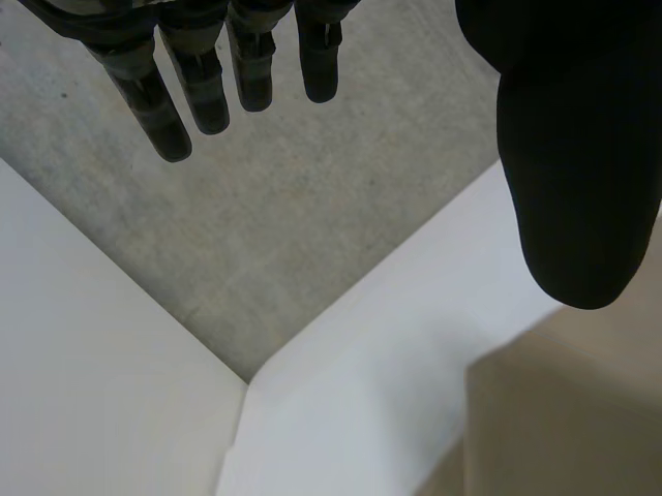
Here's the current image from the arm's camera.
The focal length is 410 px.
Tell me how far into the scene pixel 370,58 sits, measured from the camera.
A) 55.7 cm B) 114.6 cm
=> A) 55.7 cm
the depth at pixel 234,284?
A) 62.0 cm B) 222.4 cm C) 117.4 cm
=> A) 62.0 cm
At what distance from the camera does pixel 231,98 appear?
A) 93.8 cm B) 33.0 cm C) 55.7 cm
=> C) 55.7 cm
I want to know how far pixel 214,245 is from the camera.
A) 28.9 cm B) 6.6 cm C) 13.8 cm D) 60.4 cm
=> D) 60.4 cm
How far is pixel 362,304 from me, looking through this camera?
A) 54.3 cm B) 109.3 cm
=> A) 54.3 cm
